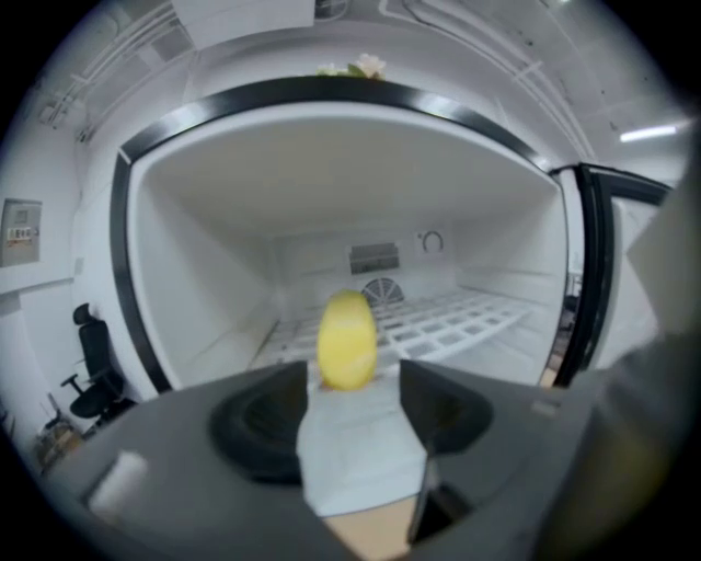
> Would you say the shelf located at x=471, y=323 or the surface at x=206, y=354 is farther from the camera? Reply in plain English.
The farther one is the shelf located at x=471, y=323.
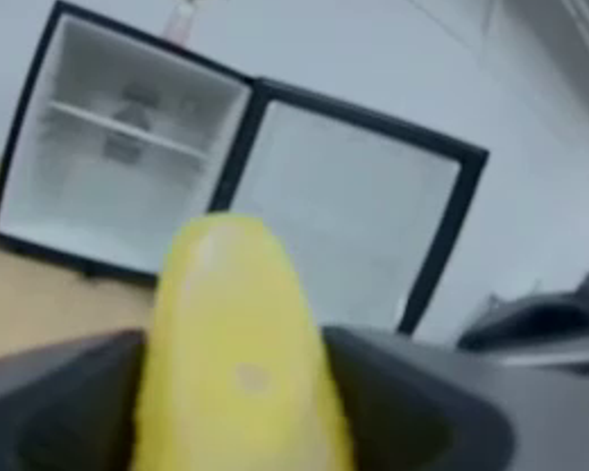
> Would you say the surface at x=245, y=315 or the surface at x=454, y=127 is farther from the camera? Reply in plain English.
The farther one is the surface at x=454, y=127.
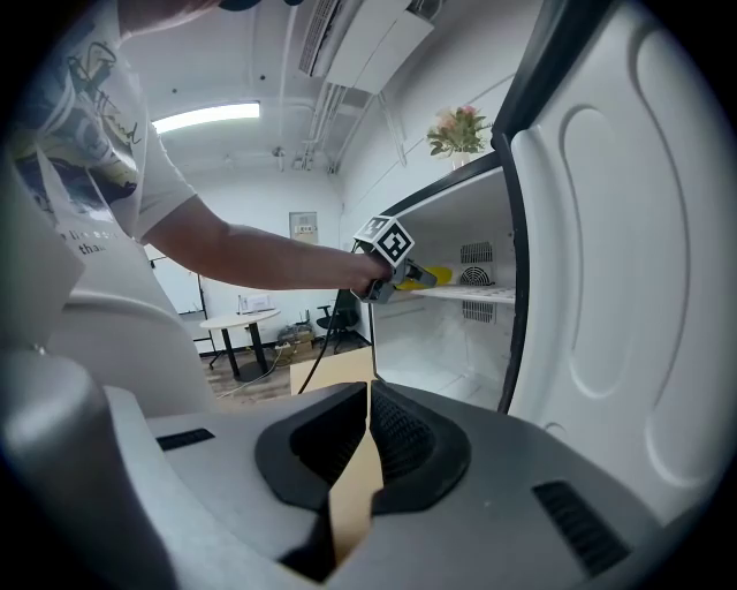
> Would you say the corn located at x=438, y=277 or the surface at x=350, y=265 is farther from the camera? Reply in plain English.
The farther one is the corn located at x=438, y=277.
